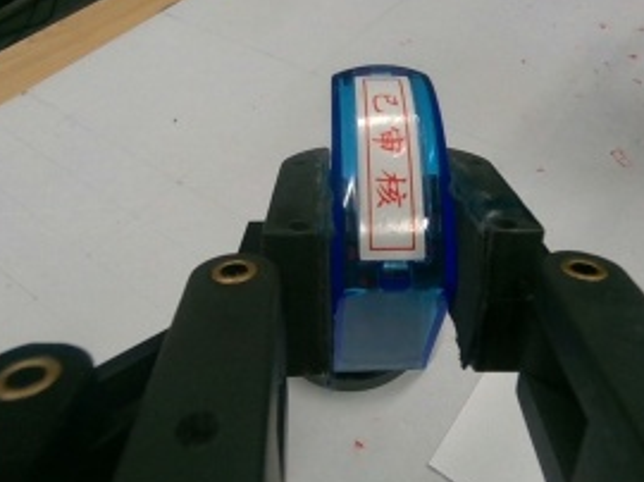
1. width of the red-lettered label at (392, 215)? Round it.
roughly 0.01 m
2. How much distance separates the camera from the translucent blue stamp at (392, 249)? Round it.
roughly 0.10 m
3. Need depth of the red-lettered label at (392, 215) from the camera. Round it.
roughly 0.10 m
